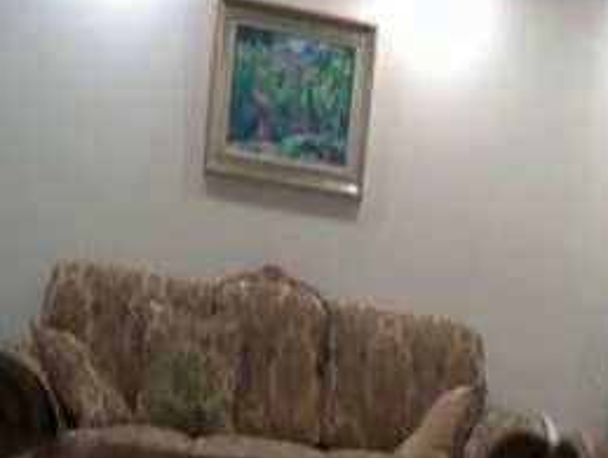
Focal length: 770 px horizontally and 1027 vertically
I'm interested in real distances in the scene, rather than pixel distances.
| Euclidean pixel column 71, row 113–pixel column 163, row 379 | 3.7 ft |
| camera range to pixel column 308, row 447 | 10.7 ft |
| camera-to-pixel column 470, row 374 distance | 11.3 ft |
